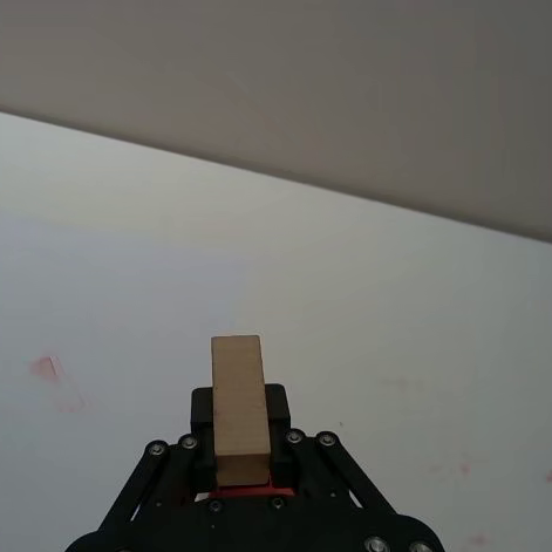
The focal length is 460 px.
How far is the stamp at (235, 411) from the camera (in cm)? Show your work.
Real size ≈ 1.8 cm
Endpoints: (213, 413), (267, 410)
Apparent size = √((267 − 213)² + (413 − 410)²) = 54 px
Depth = focal length × real size ÷ apparent size = 460 × 1.8 ÷ 54 = 15.3 cm
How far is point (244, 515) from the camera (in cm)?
10.7
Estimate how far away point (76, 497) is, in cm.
19.6
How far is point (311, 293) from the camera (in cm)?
30.0
